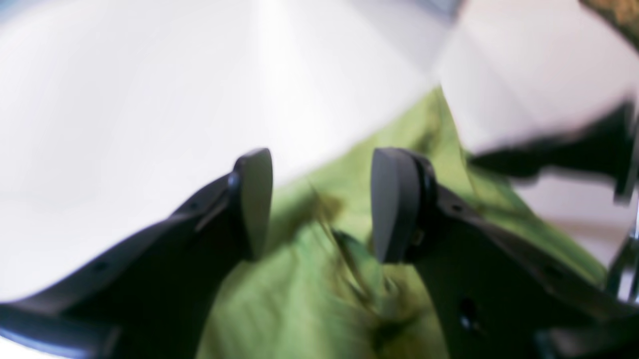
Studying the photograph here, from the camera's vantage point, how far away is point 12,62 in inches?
11.56

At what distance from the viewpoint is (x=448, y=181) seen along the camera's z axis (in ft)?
0.936

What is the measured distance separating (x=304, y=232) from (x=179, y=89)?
8.55 inches

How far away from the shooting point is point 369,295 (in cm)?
20.9

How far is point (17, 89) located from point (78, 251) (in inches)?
8.32

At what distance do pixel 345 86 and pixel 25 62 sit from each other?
0.365 metres

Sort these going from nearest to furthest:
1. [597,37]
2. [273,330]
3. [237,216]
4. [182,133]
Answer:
[237,216] → [273,330] → [182,133] → [597,37]

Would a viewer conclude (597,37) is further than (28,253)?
Yes

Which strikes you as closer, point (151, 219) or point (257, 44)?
point (151, 219)

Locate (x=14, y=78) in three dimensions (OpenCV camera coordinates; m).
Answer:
(-0.334, -0.112, 0.283)

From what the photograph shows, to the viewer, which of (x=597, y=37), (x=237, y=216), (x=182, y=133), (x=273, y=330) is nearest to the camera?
(x=237, y=216)

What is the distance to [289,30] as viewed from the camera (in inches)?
15.05

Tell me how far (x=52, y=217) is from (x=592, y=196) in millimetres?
515

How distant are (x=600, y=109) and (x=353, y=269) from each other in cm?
44.0

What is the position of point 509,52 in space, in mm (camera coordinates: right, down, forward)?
(290, -204, 421)

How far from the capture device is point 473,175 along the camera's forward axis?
29.1 centimetres

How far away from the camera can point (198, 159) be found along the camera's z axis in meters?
0.260

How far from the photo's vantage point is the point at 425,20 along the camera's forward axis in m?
0.438

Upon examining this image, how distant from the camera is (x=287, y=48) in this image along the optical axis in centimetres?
36.1

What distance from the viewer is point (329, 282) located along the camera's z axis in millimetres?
210

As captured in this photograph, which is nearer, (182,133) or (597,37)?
(182,133)

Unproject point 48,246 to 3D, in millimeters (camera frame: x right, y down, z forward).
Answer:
(-213, 50, 205)

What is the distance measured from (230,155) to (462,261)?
0.784 ft
